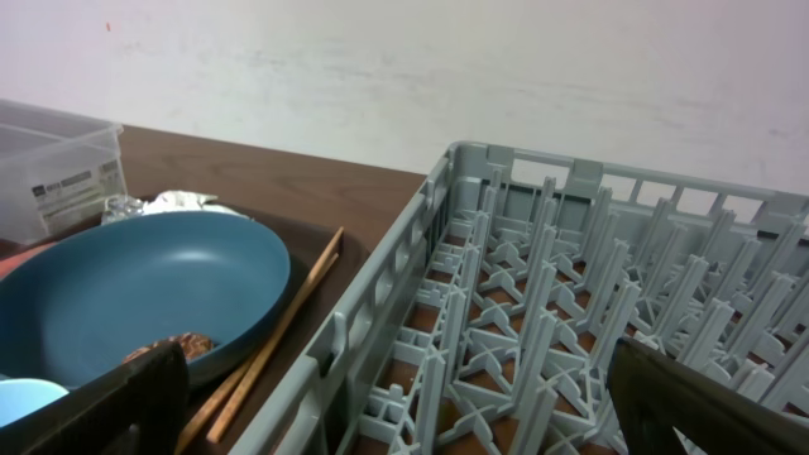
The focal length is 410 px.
Q: A stop to keep the light-blue cup at (27,393) from being shoved away by the gripper should go on which side of the light-blue cup at (27,393), right or left, in the camera's view?
A: Left.
Q: If the camera were rotated 180 degrees about its viewing axis, would the light-blue cup at (27,393) appear to the right of the gripper?
A: Yes.
